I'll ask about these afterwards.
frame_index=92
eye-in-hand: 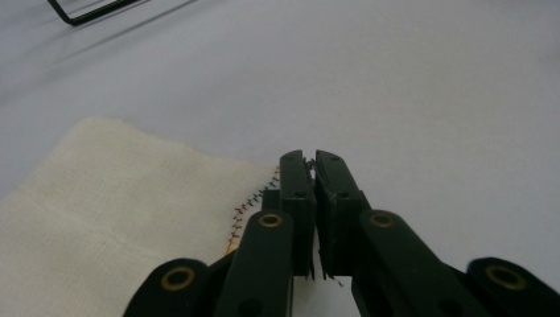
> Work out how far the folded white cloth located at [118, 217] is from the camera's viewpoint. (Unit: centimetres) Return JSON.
{"value_cm": 13.7}
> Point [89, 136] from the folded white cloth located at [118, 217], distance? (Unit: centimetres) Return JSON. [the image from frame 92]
{"value_cm": 5.2}
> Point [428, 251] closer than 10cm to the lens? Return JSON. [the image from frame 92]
{"value": true}
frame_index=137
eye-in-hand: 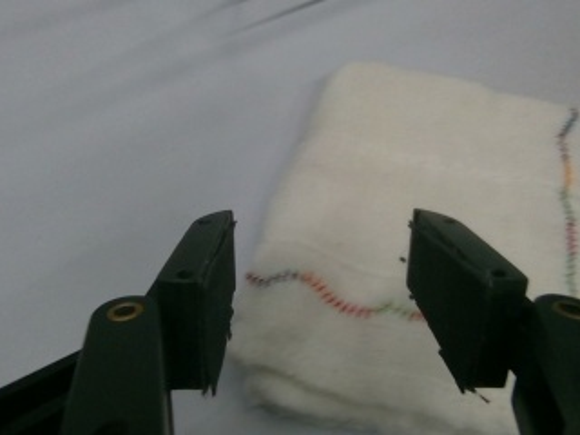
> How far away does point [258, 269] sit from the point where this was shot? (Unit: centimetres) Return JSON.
{"value_cm": 14.5}
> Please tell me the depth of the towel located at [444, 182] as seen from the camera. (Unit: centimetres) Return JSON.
{"value_cm": 17.1}
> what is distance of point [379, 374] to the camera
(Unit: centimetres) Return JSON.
{"value_cm": 13.1}
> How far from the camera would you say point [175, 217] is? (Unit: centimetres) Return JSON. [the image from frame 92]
{"value_cm": 13.9}
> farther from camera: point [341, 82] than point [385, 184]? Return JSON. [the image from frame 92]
{"value": true}
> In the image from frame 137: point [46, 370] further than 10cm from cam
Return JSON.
{"value": false}
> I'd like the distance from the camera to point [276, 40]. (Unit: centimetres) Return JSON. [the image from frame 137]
{"value_cm": 20.2}
